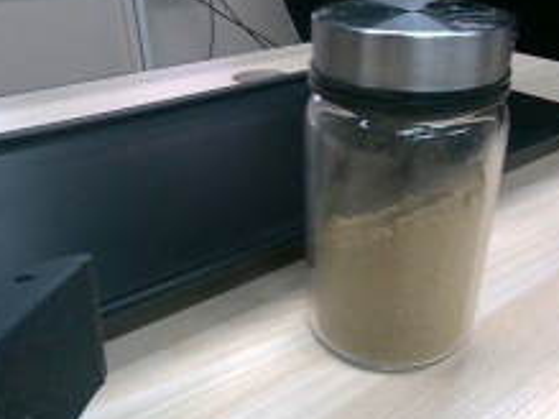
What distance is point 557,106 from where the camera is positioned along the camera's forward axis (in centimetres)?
45.6

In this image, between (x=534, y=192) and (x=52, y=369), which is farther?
(x=534, y=192)

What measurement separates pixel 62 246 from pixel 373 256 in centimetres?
18.2

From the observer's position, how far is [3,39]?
126.6 centimetres

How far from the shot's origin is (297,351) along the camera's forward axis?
9.30 inches

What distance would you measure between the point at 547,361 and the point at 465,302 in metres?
0.046

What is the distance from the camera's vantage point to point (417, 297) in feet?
0.662

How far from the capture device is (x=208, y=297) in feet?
0.886

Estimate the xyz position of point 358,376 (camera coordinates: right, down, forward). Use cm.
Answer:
(3.2, 6.8, 22.2)

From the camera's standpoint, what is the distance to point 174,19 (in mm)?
1464

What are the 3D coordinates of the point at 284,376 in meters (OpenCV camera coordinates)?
(0.002, 0.068, 0.224)

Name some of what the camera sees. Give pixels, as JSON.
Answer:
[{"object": "steel-lidded glass jar", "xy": [412, 185]}]

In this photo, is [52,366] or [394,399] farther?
[394,399]

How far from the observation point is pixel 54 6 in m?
1.300

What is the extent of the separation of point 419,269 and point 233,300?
10.4cm

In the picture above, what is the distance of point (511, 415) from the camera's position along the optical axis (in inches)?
7.85

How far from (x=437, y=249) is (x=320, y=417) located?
0.077 meters

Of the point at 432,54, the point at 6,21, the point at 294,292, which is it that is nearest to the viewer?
the point at 432,54
